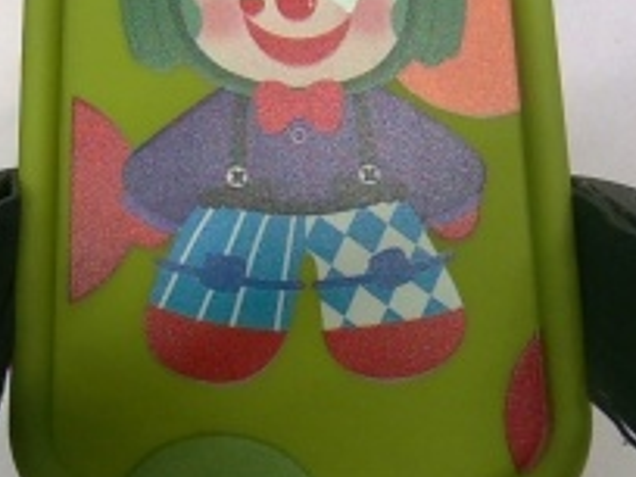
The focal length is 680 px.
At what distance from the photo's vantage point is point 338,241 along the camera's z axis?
86mm

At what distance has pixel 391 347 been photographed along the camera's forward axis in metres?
0.086

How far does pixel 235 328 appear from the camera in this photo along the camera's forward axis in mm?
83

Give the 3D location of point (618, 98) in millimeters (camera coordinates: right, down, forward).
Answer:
(84, -40, 202)

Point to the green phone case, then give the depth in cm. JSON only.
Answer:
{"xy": [300, 191], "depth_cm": 8.6}

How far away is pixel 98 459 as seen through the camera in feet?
0.261

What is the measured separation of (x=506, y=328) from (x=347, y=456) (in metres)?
0.025

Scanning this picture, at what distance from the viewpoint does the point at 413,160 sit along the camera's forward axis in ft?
0.288

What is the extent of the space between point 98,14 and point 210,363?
4.7 cm

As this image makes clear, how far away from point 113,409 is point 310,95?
0.046 metres

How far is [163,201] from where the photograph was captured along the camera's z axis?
0.272 feet

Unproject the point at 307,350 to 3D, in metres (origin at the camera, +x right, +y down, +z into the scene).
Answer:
(-0.002, 0.014, 0.084)

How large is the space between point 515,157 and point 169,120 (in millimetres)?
44

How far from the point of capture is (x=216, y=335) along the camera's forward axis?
83mm

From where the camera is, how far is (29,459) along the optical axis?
78mm
